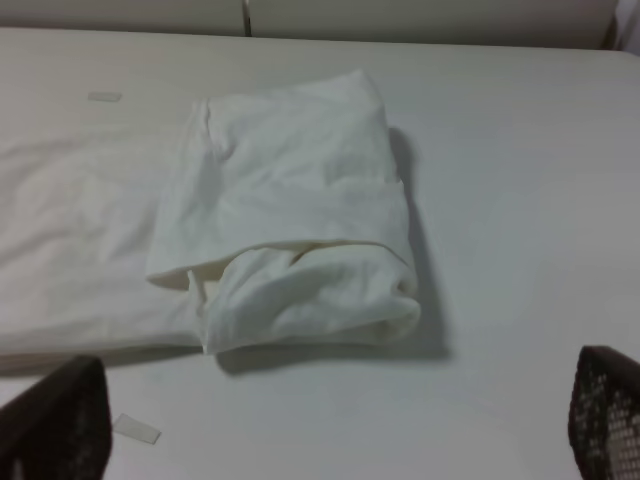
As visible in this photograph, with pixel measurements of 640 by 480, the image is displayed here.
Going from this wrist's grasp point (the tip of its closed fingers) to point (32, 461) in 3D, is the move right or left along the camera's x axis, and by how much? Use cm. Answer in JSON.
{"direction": "left", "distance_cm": 4.6}

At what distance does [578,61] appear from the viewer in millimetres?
653

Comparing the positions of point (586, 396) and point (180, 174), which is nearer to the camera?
point (586, 396)

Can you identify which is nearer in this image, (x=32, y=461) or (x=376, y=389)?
(x=32, y=461)

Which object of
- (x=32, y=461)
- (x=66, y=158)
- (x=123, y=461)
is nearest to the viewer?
(x=32, y=461)

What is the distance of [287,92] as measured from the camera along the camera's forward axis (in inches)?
22.58

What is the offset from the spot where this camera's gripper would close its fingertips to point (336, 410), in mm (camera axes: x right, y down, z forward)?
(8, 79, 277)

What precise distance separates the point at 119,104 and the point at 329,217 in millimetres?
274

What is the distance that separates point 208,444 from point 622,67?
0.568 m

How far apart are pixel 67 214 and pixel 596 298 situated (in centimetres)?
41.0

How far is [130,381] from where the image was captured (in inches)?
16.39

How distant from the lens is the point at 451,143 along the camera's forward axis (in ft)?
1.847

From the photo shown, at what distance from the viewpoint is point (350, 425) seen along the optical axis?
0.390 metres

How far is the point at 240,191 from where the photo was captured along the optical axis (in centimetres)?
50.4

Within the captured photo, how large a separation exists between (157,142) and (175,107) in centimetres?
6.9

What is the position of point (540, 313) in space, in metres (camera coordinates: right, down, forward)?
(0.161, 0.050, 0.437)

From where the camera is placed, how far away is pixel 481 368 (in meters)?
0.409

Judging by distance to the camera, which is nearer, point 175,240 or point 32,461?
point 32,461

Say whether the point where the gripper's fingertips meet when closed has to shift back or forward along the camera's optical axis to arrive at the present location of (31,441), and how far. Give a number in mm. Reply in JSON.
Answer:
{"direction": "back", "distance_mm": 31}

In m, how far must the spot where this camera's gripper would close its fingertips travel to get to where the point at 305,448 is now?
0.279

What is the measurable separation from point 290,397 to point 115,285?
0.501 ft

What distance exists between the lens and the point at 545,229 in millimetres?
491

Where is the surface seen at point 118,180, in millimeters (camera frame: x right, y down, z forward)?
(-167, -53, 509)

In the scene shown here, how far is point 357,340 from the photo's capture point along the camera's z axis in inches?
17.02

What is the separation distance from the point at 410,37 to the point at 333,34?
91 millimetres

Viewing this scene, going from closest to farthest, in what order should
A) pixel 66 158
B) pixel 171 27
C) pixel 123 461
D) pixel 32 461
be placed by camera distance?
1. pixel 32 461
2. pixel 123 461
3. pixel 66 158
4. pixel 171 27

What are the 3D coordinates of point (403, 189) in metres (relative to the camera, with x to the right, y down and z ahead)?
(0.073, -0.046, 0.515)
